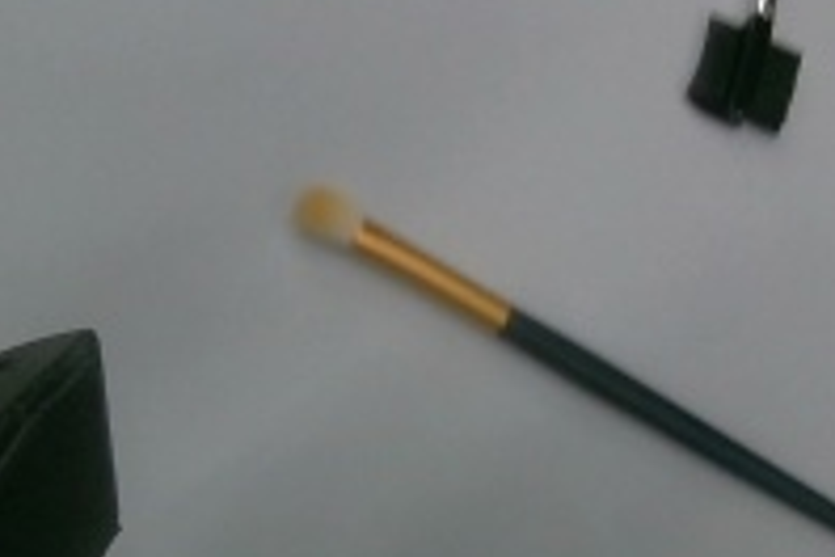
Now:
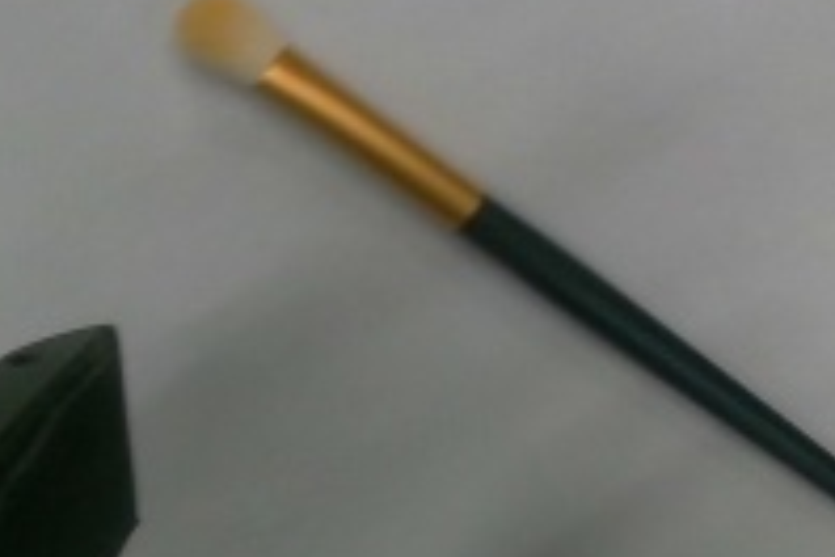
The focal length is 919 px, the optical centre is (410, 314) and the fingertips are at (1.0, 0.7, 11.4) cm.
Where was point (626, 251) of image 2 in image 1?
[623, 344]
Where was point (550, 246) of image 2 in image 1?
[566, 341]
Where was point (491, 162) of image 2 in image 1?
[512, 285]
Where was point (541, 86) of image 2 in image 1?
[541, 232]
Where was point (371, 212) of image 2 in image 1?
[434, 328]
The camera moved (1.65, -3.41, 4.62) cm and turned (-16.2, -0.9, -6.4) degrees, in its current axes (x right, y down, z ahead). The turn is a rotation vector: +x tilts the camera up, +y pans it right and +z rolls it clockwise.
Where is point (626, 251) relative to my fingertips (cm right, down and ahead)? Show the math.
In image 1: (623, 344)
Lens distortion: small
Corrected for the turn = (623, 344) rotated by (16.2, 0.9, 6.4) degrees = (655, 105)
Shift in y = 105 - 251 = -146 px
Pixels from centre = 105 - 314 = -209 px
Depth = (focal length · move down - pixels from centre · move ahead) / shift = (919 · (-3.41) - (-209) · 4.62) / (-146) = (-3133.79 - (-965.58)) / (-146) = -2168.21 / (-146) = 14.9 cm
Right of the camera = (x - centre x) · depth / focal length = (626 - 410) · 14.9 / 919 = 3.5 cm
Down from the camera = (y - centre y) · depth / focal length = (251 - 314) · 14.9 / 919 = -1.0 cm
From the fingertips = (right, down, depth) - fingertips = (3.5, -1.0, 14.9) - (1.0, 0.7, 11.4) = (2.5, -1.7, 3.5) cm
Between the fingers? no
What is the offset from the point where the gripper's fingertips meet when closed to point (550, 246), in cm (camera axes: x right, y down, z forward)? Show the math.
In image 1: (566, 341)
Lens distortion: small
Corrected for the turn = (566, 341) rotated by (16.2, 0.9, 6.4) degrees = (597, 95)
Shift in y = 95 - 246 = -151 px
Pixels from centre = 95 - 314 = -219 px
Depth = (focal length · move down - pixels from centre · move ahead) / shift = (919 · (-3.41) - (-219) · 4.62) / (-151) = (-3133.79 - (-1011.78)) / (-151) = -2122.01 / (-151) = 14.1 cm
Right of the camera = (x - centre x) · depth / focal length = (550 - 410) · 14.1 / 919 = 2.1 cm
Down from the camera = (y - centre y) · depth / focal length = (246 - 314) · 14.1 / 919 = -1.0 cm
From the fingertips = (right, down, depth) - fingertips = (2.1, -1.0, 14.1) - (1.0, 0.7, 11.4) = (1.1, -1.7, 2.7) cm
Between the fingers? no
